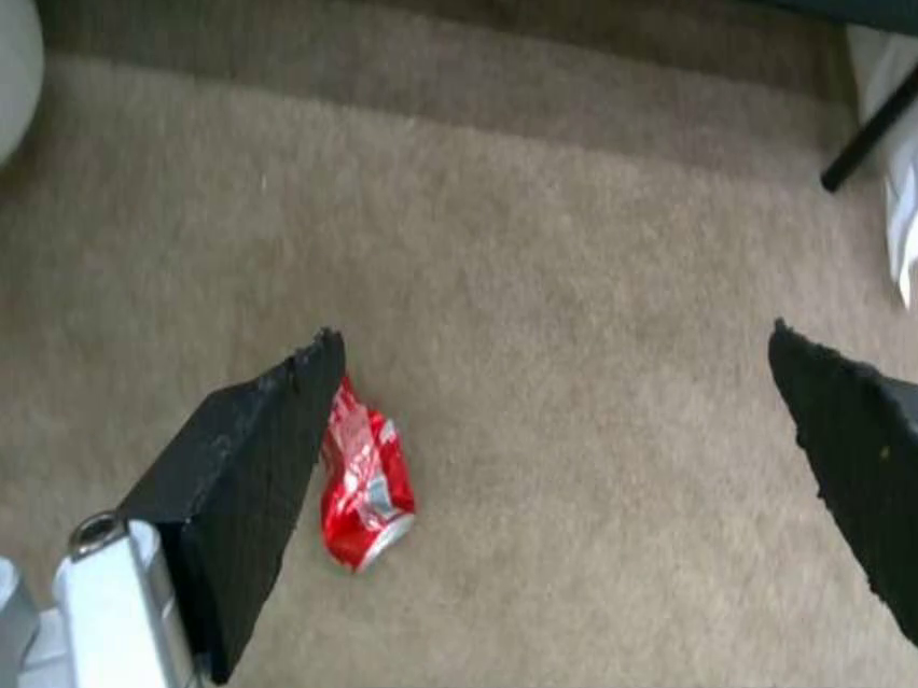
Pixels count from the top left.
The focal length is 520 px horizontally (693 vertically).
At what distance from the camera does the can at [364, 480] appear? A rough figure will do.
41 centimetres
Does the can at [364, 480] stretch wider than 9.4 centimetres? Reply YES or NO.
NO
